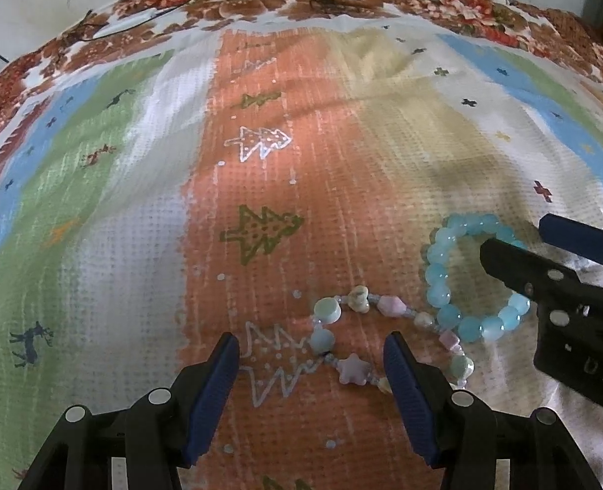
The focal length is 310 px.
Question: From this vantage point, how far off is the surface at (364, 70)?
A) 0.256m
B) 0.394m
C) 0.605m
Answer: A) 0.256m

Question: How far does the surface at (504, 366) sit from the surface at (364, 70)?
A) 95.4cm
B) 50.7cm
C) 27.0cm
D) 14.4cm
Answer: C) 27.0cm

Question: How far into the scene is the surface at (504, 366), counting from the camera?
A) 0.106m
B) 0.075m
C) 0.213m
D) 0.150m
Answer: A) 0.106m

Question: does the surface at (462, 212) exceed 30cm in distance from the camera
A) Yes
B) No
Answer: B) No

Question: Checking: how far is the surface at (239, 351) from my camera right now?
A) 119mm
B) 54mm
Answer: A) 119mm

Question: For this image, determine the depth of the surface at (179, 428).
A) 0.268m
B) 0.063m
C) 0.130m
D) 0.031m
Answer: B) 0.063m

